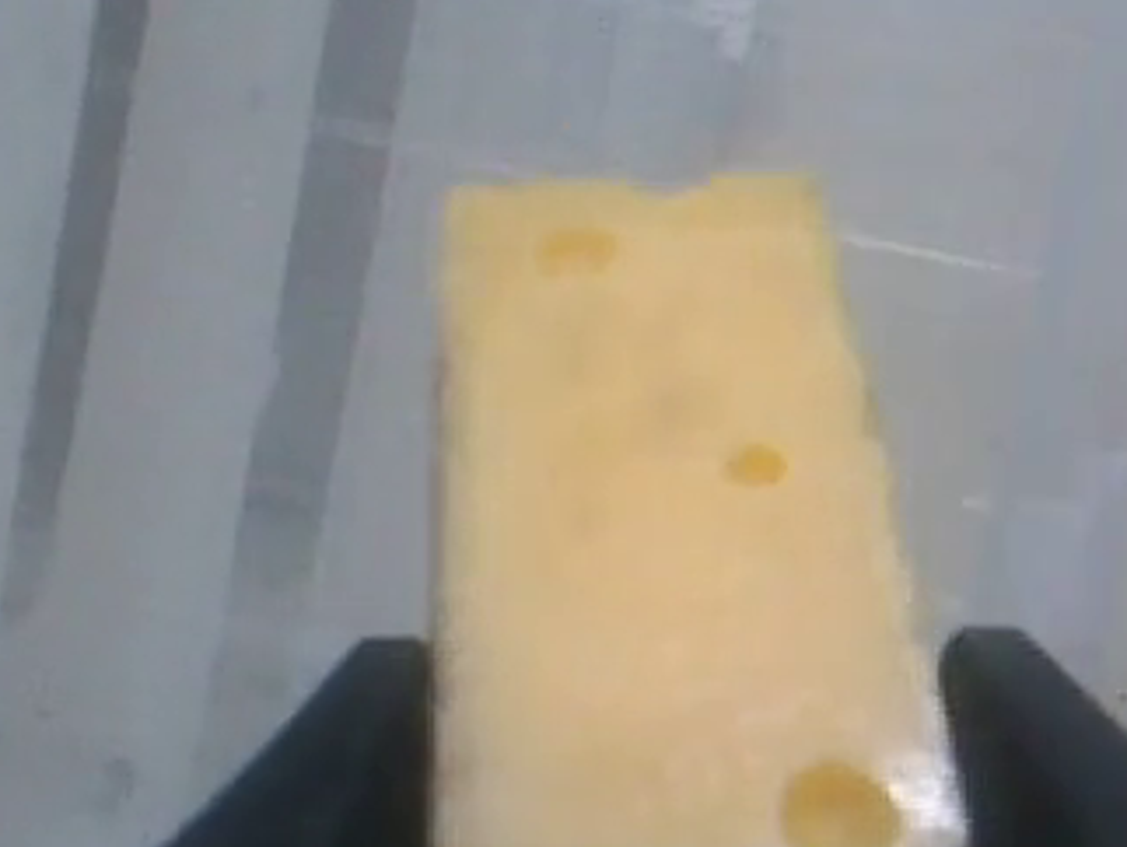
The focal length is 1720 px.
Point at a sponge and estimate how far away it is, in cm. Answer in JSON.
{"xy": [666, 593], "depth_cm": 11.5}
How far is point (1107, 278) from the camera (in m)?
0.355
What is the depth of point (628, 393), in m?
0.127
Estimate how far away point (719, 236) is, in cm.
13.9
